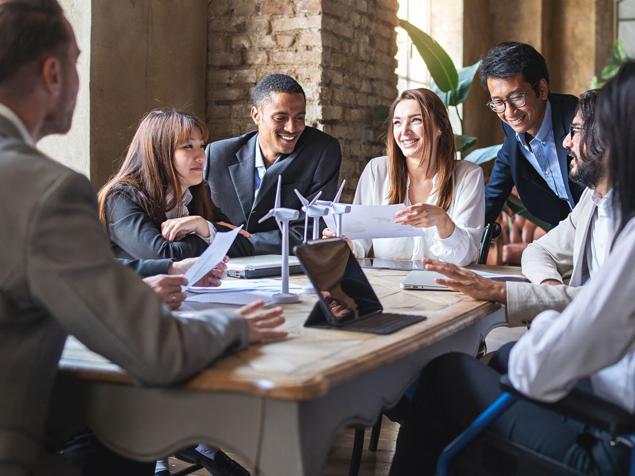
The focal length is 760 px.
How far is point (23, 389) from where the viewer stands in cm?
132

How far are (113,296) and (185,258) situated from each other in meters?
1.48

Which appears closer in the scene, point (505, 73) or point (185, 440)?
point (185, 440)

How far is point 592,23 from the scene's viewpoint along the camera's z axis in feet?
28.3

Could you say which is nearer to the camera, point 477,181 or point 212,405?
point 212,405

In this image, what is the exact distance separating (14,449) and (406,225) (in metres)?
1.76

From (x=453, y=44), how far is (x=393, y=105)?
14.6 ft

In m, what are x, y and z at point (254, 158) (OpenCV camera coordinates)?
(-0.34, -0.43, 4.19)

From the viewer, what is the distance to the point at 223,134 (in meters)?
5.05

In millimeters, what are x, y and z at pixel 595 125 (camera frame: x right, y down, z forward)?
(912, -369, 2484)

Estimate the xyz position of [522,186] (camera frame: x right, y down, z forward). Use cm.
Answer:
(102, -26, 378)

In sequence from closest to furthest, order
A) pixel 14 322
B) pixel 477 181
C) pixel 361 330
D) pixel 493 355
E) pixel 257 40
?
pixel 14 322 → pixel 361 330 → pixel 493 355 → pixel 477 181 → pixel 257 40

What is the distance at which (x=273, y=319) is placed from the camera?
168 cm

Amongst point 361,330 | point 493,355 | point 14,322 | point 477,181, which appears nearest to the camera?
point 14,322

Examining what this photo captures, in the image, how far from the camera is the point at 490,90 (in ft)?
11.7

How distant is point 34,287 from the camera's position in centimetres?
124

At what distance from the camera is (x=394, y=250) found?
3479 mm

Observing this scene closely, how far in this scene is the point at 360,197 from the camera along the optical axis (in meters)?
3.65

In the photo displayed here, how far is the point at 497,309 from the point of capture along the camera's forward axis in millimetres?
2255

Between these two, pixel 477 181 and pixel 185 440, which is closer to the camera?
pixel 185 440

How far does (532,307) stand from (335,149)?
2.22 meters

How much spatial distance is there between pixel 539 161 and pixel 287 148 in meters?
1.30

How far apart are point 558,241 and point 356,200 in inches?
44.5
